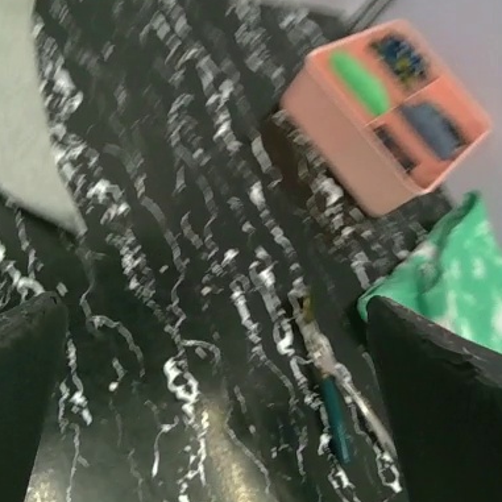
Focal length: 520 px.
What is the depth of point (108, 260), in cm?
48.3
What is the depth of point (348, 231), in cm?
66.9
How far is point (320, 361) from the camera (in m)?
0.55
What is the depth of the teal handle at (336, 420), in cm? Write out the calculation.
Actual span: about 8.3 cm
Endpoints: (327, 377), (346, 463)
Apparent span = sqrt((346 - 327)^2 + (463 - 377)^2) = 88 px
Depth = focal length * actual span / apparent span = 520 * 8.3 / 88 = 49.0 cm
